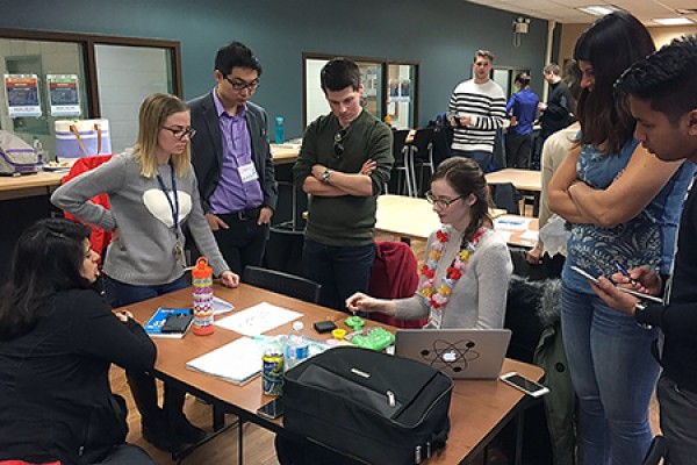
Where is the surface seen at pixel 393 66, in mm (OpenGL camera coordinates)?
(609, 2254, -7941)

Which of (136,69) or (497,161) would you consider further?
(497,161)

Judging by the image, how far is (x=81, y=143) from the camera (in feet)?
13.2

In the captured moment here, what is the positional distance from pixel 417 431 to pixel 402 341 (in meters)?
0.34

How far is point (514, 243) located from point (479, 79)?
8.55 ft

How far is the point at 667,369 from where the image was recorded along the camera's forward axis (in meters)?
1.21

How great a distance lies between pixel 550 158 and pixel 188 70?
382cm

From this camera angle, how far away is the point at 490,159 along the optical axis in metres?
5.69

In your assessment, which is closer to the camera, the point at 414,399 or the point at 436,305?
the point at 414,399

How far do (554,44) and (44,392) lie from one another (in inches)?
491

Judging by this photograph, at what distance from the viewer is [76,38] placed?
4371 mm

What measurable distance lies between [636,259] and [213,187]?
183 centimetres

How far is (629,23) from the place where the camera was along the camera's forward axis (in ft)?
4.92

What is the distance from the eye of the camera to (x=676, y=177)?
145 cm

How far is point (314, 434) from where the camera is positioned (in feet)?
4.24

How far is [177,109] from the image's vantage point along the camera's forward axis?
7.43 ft

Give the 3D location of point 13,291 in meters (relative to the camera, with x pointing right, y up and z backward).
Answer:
(-0.86, -0.15, -1.50)

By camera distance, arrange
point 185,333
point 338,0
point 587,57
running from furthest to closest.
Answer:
1. point 338,0
2. point 185,333
3. point 587,57

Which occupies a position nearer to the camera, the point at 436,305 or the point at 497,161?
the point at 436,305

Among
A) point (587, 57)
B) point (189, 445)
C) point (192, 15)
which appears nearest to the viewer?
point (587, 57)

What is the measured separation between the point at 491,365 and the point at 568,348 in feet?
1.00

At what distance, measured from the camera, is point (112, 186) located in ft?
7.23

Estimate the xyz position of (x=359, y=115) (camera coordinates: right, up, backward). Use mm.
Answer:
(48, 512, -2561)
